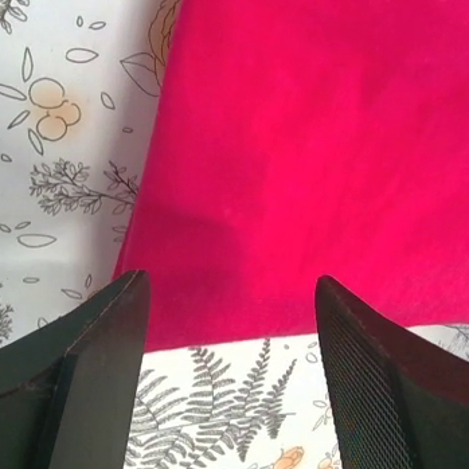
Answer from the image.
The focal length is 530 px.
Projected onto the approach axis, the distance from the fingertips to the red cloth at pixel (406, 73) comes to 7.6 cm.
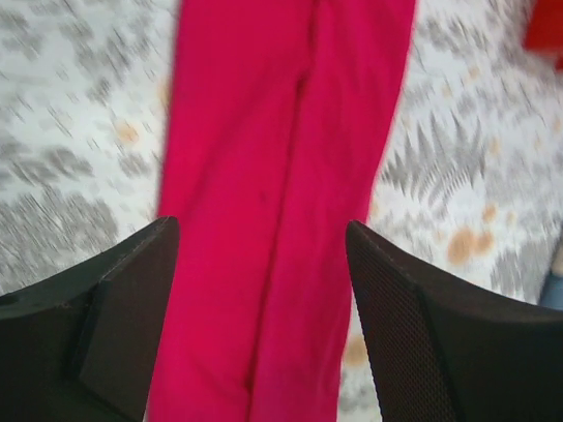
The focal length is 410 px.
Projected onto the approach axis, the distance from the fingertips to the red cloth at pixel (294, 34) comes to 20.4 cm.
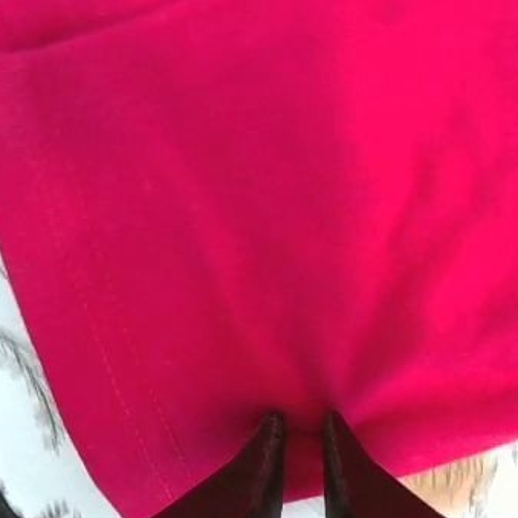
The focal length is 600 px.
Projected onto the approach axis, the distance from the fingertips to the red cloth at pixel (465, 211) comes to 2.3 cm.
